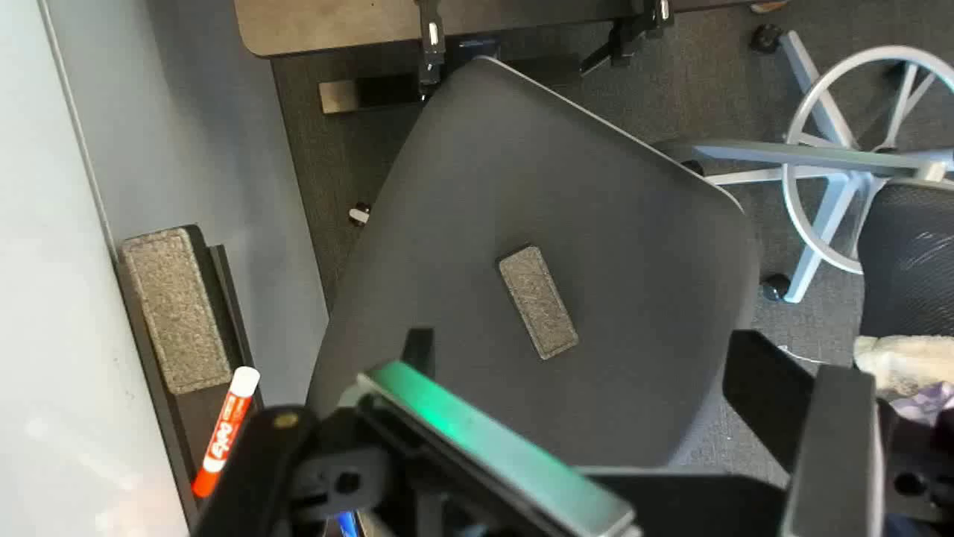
object width the black eraser at pixel (538, 302) (meters): 0.053
true distance the ledge at pixel (194, 414) to the chair seat at pixel (595, 186) (meters): 0.454
length of the black eraser at pixel (538, 302) (meters): 0.134
distance camera to the ledge at pixel (194, 414) (meters): 0.453
the black eraser at pixel (538, 302) depth from viewpoint (meters): 0.633
